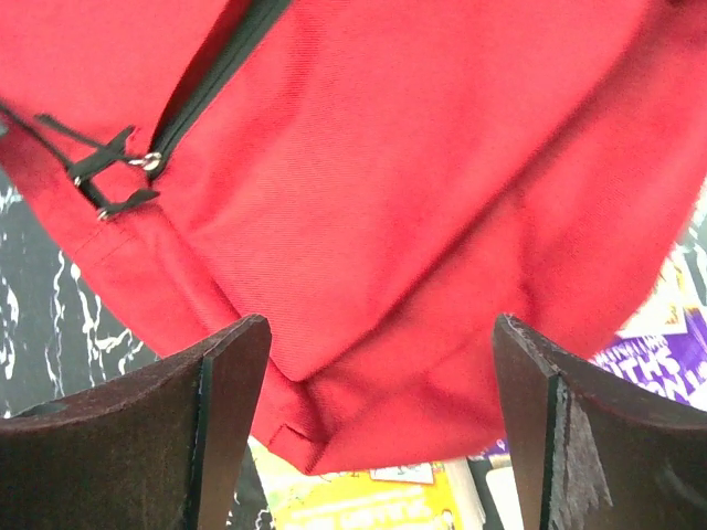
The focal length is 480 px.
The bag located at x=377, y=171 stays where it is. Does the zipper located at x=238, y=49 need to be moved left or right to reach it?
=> right
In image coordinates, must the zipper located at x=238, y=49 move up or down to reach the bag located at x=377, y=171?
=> down
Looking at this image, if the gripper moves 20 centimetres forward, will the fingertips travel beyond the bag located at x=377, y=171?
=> Yep.
